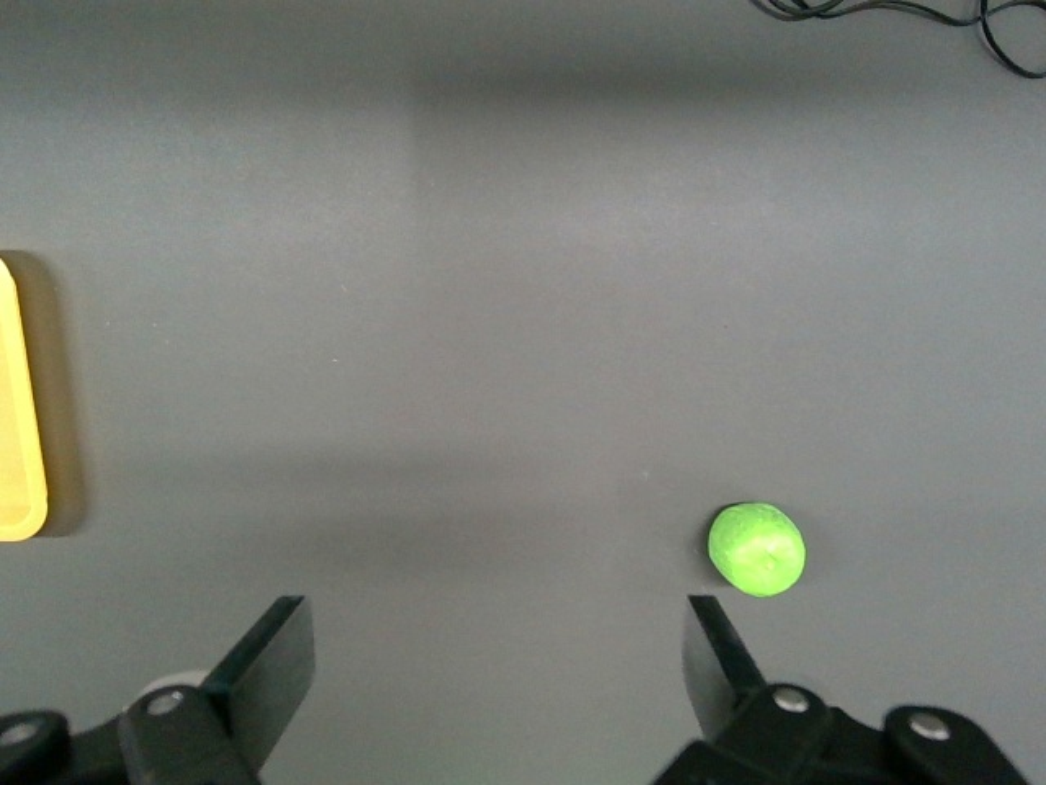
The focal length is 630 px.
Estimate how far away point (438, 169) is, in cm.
53.0
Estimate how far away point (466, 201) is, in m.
0.534
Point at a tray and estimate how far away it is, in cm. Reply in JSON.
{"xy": [18, 411], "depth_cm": 54.8}
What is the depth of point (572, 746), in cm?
61.4
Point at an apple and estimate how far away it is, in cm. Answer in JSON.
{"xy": [757, 548], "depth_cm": 50.4}
